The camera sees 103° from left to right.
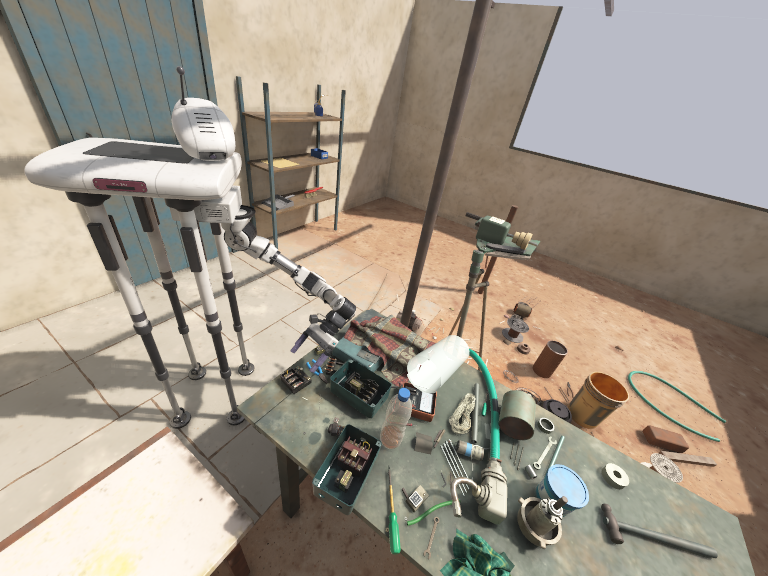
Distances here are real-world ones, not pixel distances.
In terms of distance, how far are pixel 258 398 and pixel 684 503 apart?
4.495 feet

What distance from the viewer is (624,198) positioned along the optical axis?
11.294 feet

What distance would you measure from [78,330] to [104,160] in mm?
1769

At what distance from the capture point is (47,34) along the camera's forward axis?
1583 mm

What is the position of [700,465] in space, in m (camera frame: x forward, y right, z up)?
(1.900, 1.974, -1.107)

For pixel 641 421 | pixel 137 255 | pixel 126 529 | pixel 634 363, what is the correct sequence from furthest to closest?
pixel 634 363 > pixel 137 255 > pixel 641 421 > pixel 126 529

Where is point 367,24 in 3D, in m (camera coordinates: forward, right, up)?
(3.325, -0.180, 2.876)

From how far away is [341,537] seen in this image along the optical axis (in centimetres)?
135.1

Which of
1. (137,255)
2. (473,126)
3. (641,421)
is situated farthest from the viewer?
(473,126)

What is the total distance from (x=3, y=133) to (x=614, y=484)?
3.167 m

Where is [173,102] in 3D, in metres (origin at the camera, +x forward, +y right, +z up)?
(2.149, -1.485, 1.308)

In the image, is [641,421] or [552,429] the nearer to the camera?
[552,429]

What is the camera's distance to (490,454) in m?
0.932

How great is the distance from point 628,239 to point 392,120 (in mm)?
3434

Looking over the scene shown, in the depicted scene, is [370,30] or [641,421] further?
[370,30]

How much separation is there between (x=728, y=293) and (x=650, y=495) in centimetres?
377.4

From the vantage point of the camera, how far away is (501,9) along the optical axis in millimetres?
3359

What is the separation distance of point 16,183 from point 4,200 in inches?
4.53

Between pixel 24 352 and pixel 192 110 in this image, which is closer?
pixel 192 110

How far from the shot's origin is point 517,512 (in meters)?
0.845

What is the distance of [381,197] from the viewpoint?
509.7cm

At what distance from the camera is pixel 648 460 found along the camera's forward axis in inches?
73.86

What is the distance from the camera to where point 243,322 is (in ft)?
7.615
